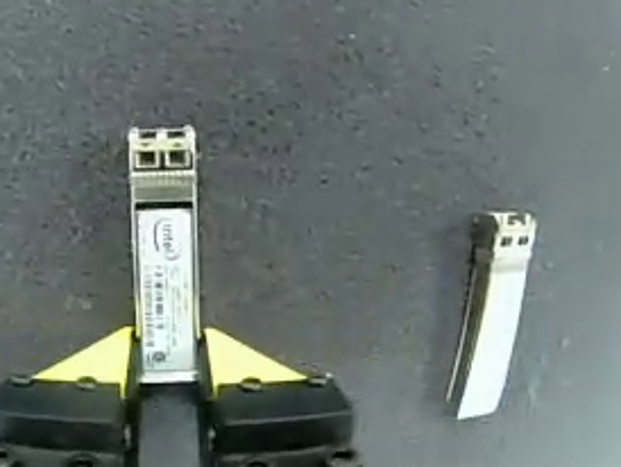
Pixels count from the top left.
Q: Can you tell how far the optical module seen at 162,232 is from the camera? A rough figure will do. Answer in a sentence.
A: The optical module seen at 162,232 is at a depth of 10 cm.
Q: how far is it point 513,264 to the optical module seen at 162,232
A rough figure will do. Answer in a sentence.
A: The optical module seen at 162,232 lies at a distance from point 513,264 of about 9 cm.
Q: Say which is nearer to the lens: point 474,368 or point 109,286. Answer in a sentence.
A: Between point 474,368 and point 109,286, the lens is nearest to point 109,286.
Q: Which lies at a shorter distance from the camera: point 458,300 or point 37,323? Answer in a sentence.
A: Of point 458,300 and point 37,323, the lower depth value goes to point 37,323.
Q: So how far is point 37,323 from point 474,368? A rough figure will do. Answer in a sentence.
A: Taking depth into account, point 37,323 and point 474,368 are 11 cm apart.
Q: How far apart are point 109,286 and point 458,300 in real space, point to point? A rough figure will do. Answer in a sentence.
A: The Euclidean distance from point 109,286 to point 458,300 measures 9 cm.
Q: depth of point 322,463
A rough figure will do. Answer in a sentence.
A: Looking through the camera, point 322,463 is about 7 cm away.
Q: What's the z-distance of point 513,264 from the camera? A rough figure will do. Answer in a sentence.
A: The camera is separated from point 513,264 by 12 cm.
